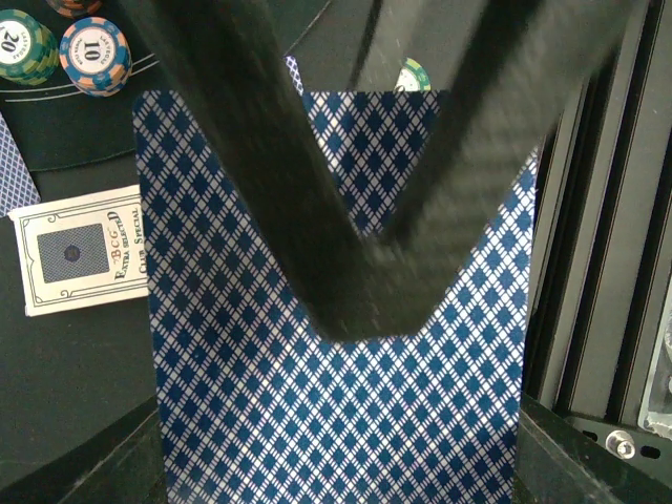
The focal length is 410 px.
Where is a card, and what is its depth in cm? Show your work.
Pixel: (80, 244)
Edges: (73, 199), (91, 304)
Span in the image = sqrt((91 - 73)^2 + (304 - 199)^2) = 107 px
Real span: about 6.2 cm
Depth = focal length * real span / span in the image = 410 * 6.2 / 107 = 23.8 cm
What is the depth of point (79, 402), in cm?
25.5
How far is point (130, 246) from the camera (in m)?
0.236
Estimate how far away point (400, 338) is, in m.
0.068
